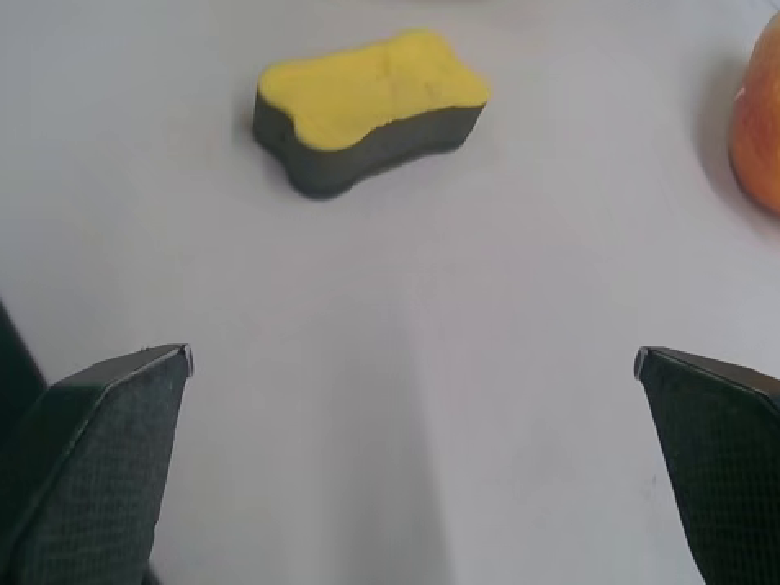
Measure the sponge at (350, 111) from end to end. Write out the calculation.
Physical size ≈ 7.3 cm
Edge pixels: (264, 146), (465, 67)
Apparent size = sqrt((465 - 264)^2 + (146 - 67)^2) = 216 px
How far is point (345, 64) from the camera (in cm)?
20.9
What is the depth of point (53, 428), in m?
0.067
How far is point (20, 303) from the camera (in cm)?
17.2
